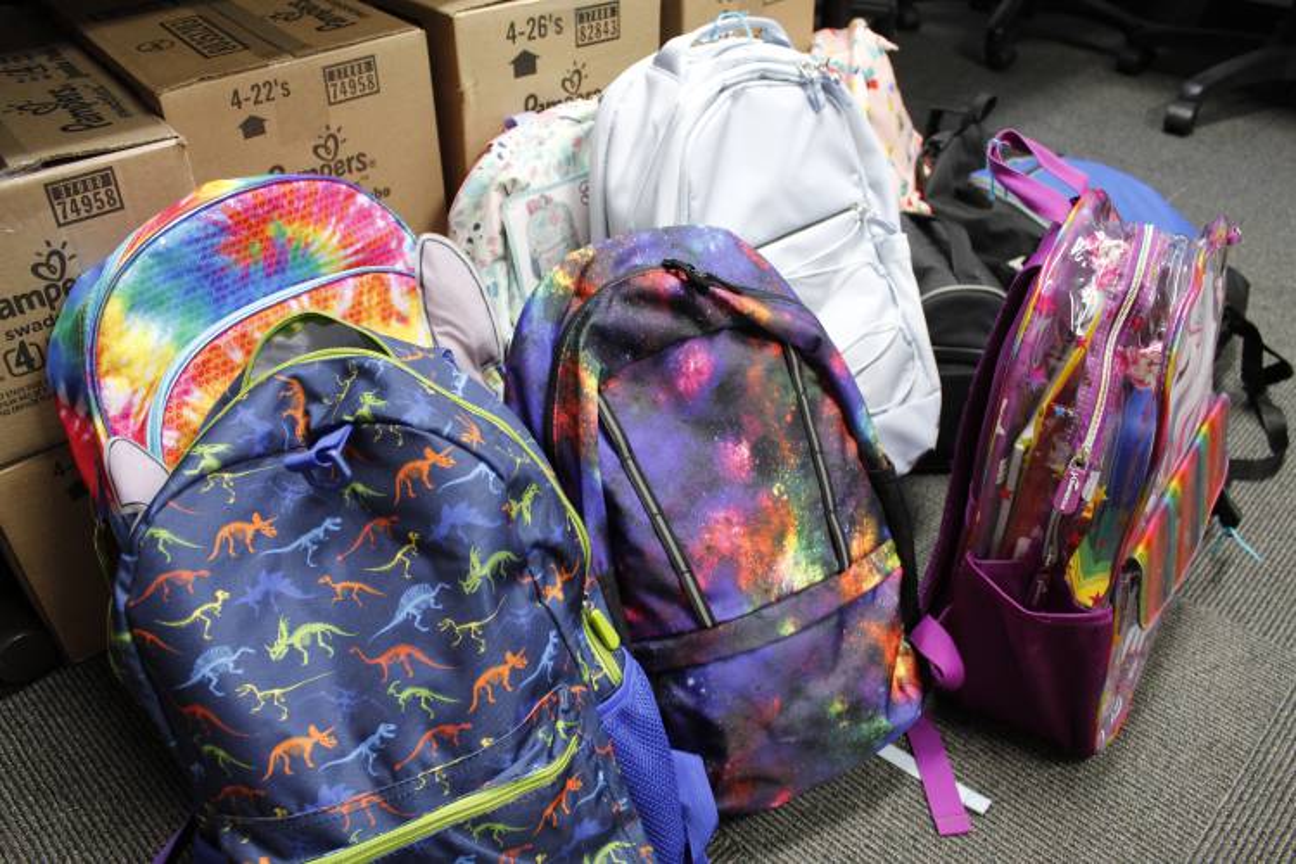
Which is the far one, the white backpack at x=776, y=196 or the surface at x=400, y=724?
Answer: Probably the white backpack at x=776, y=196.
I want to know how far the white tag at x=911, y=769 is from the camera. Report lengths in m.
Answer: 1.229m or so.
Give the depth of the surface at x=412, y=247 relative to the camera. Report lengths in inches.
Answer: The surface at x=412, y=247 sits about 47.1in away.
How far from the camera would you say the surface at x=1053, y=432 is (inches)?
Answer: Roughly 43.6in from the viewpoint.
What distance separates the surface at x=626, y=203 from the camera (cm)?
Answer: 126.8cm or so.
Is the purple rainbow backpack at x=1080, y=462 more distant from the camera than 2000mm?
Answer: no
